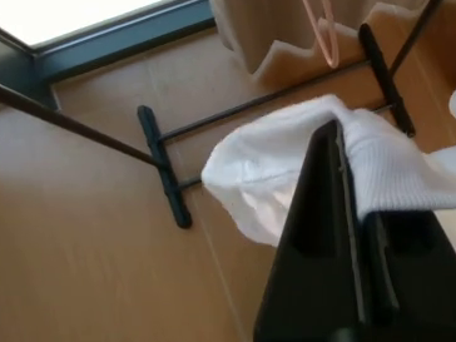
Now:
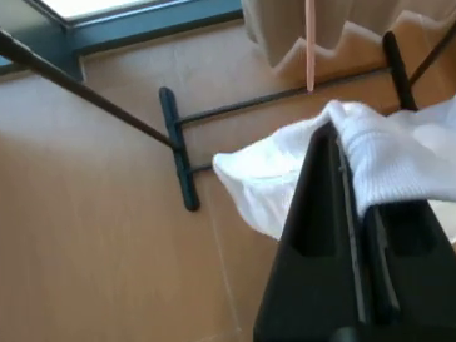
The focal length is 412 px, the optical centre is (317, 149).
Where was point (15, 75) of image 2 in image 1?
out of view
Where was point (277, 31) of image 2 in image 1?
[252, 36]
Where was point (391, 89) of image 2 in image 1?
[373, 82]
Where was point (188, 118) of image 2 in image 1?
[170, 134]
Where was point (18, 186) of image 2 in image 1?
[1, 224]
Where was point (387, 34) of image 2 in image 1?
[362, 28]
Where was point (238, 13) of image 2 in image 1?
[210, 21]
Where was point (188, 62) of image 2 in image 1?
[164, 77]
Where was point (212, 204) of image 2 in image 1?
[204, 220]
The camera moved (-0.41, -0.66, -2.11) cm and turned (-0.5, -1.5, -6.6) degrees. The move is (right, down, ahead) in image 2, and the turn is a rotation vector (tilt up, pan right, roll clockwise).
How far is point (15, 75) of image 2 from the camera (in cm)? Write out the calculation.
Same point in image 1: out of view, so can't triangulate
Estimated depth ≈ 127.8 cm
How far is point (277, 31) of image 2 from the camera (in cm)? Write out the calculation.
Same point in image 1: (252, 36)
Lens distortion: small
Corrected for the turn = (252, 36) rotated by (0.5, 1.5, 6.6) degrees = (276, 26)
Disparity in y = 26 - 31 = -5 px, too small to triangulate
Estimated depth ≈ 112.2 cm
